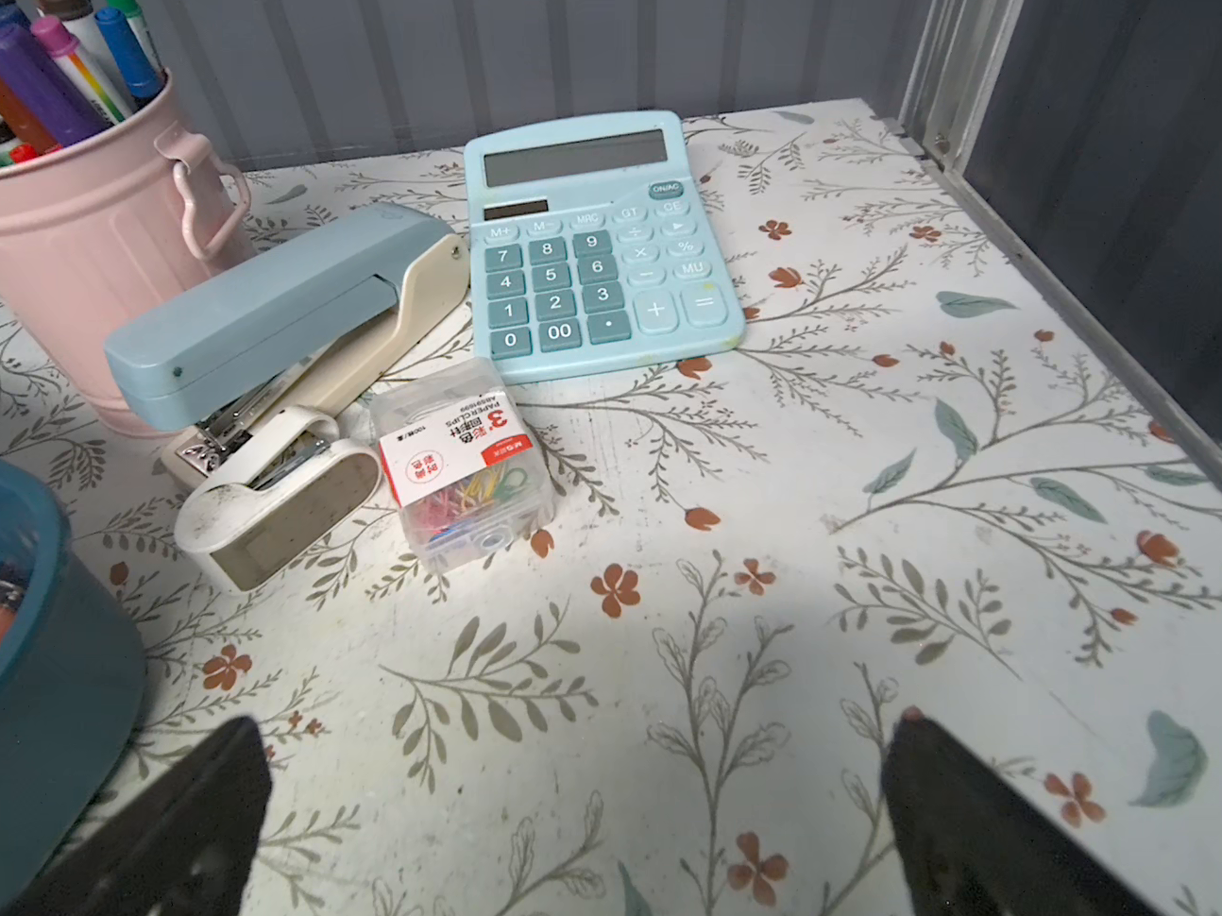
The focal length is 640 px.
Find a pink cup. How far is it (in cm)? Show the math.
Position in the image: (89, 229)
Edges: (6, 305), (197, 133)
Apparent size = √((197 - 6)² + (305 - 133)²) = 257 px
Actual size ≈ 9.3 cm
Depth = focal length × actual size / apparent size = 640 × 9.3 / 257 = 23.2 cm
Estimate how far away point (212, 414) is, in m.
0.231
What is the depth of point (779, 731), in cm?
17.9
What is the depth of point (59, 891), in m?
0.064
